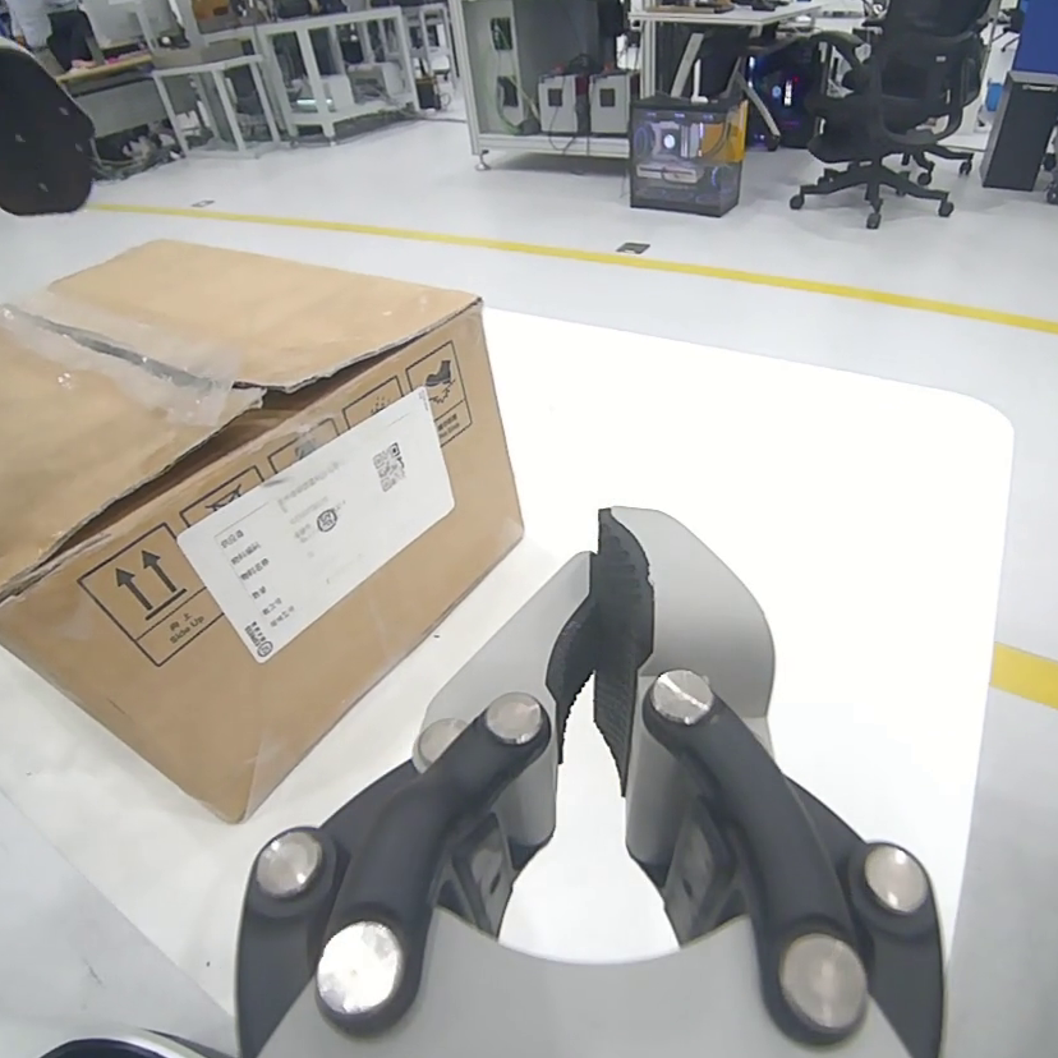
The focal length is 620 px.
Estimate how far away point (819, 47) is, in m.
3.221
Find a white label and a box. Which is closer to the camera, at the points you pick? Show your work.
White label: at (279, 553), depth ≈ 26.0 cm
Box: at (228, 479), depth ≈ 23.0 cm
Comparison: 23.0 < 26.0
Closer to the camera: box
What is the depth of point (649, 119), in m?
2.673
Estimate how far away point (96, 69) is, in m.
3.843
